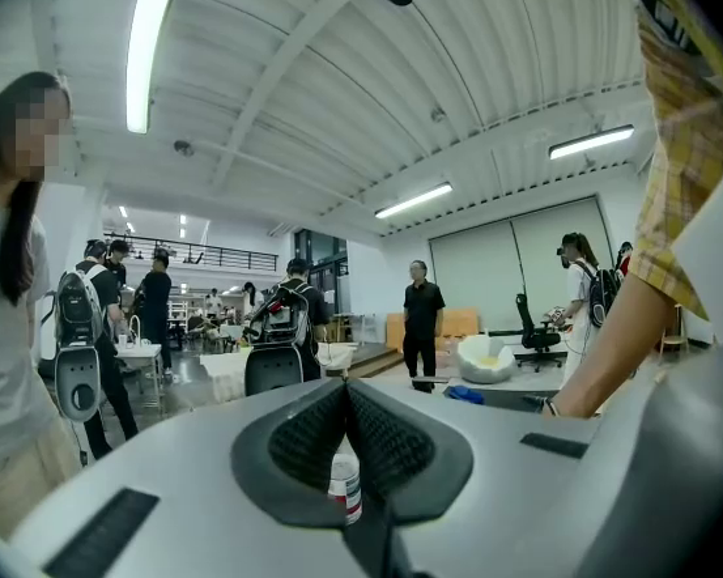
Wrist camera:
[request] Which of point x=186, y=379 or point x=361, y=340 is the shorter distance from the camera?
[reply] point x=186, y=379
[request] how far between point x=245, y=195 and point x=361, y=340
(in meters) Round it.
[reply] 4.3
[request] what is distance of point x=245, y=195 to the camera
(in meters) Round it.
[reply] 2.5
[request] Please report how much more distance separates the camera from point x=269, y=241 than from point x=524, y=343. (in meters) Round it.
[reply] 2.3
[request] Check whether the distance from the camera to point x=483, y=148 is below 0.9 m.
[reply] No.
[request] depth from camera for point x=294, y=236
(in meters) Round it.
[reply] 5.4
